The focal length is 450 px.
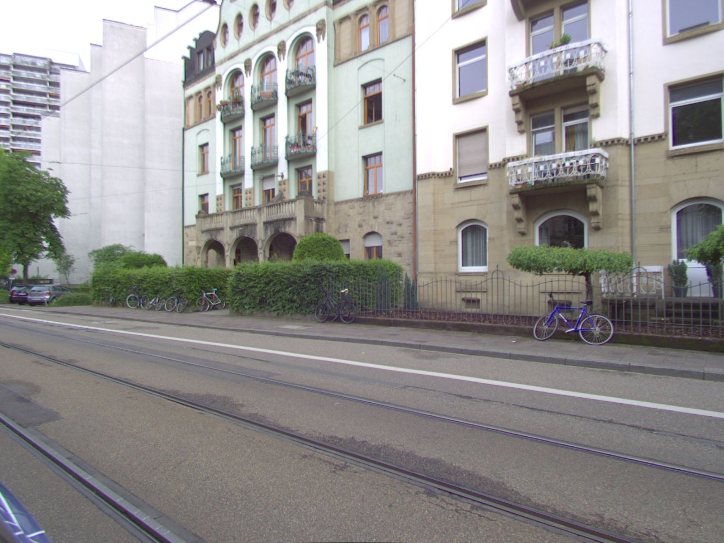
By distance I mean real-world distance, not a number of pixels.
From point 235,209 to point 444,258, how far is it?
15431 mm

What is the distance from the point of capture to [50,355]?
30.2 feet

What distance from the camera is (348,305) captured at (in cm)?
1420

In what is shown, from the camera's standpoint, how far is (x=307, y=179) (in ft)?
79.4

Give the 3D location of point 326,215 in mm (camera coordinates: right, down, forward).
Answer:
(-1800, -2735, 22725)

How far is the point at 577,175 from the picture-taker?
14.6 meters

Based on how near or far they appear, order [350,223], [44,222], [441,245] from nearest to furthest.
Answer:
[441,245] → [350,223] → [44,222]

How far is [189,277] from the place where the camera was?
20.6 m

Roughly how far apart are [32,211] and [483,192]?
37430 millimetres

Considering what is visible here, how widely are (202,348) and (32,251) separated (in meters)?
34.9

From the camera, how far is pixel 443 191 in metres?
19.2

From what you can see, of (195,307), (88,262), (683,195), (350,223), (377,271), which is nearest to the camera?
(683,195)

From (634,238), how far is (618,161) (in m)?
2.45

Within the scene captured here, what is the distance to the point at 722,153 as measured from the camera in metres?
13.4

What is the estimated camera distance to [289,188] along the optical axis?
24.7 meters

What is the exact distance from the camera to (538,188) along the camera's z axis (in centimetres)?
1527

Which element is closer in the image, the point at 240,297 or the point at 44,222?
the point at 240,297

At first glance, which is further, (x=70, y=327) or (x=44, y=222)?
(x=44, y=222)

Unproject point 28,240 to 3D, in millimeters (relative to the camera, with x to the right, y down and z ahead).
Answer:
(-26968, -2396, 36218)

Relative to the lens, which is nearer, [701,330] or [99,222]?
[701,330]

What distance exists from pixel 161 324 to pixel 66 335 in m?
3.81

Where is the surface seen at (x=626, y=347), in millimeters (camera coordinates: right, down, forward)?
(5348, 1498, 9221)

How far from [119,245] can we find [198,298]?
26.8m
